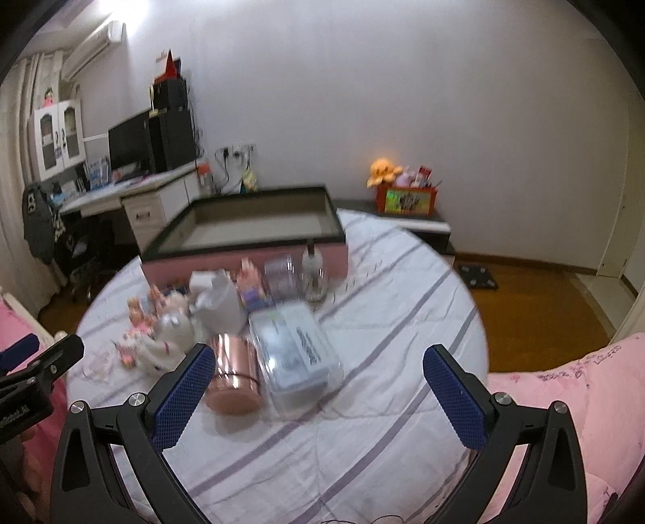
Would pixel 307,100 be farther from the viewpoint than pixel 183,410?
yes
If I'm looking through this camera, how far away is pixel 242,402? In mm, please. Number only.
161
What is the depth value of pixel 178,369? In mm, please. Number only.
81
